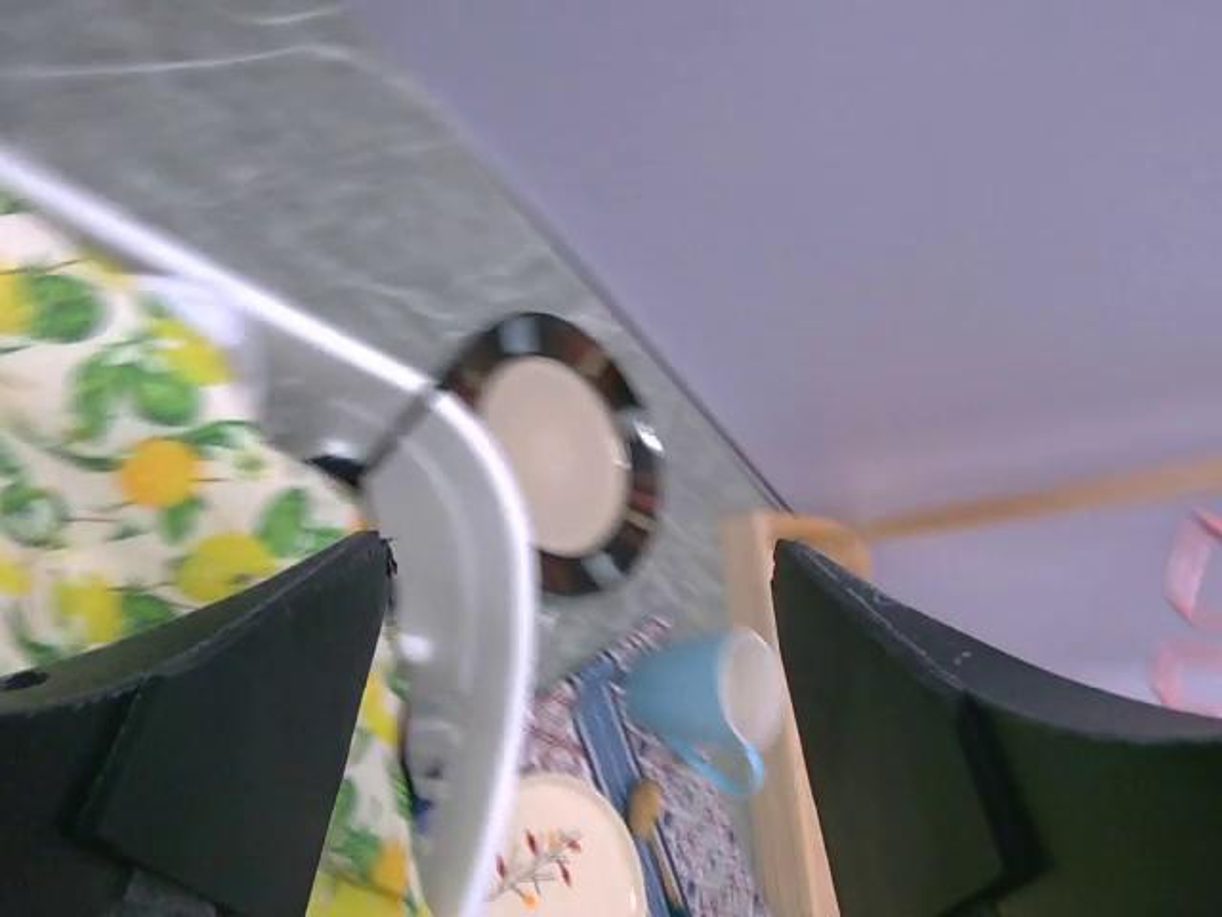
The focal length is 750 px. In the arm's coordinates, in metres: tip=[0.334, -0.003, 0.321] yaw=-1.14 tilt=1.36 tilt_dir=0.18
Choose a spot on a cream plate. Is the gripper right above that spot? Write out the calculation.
Cream plate: at (566, 860)
Spot straight below the gripper: (99, 655)
Error right in the image ≈ 0.303 m
Error up in the image ≈ -0.110 m
Image right, in the arm's axes = (cos(yaw), sin(yaw)) = (cos(-1.14), sin(-1.14)) = (0.418, -0.909)
Image up, in the arm's axes = (-sin(yaw), cos(yaw)) = (0.909, 0.418)
Move = error right * image right + error up * image up = 0.303 * (0.418, -0.909) + (-0.110) * (0.909, 0.418) = (0.027, -0.321) m
Goal = tip + move = (0.334, -0.003) + (0.027, -0.321) = (0.361, -0.324) m
Length of the move = sqrt(0.027^2 + (-0.321)^2) = 0.322 m
Lined up (within 0.02 m)? 0.322 >= 0.02, so no
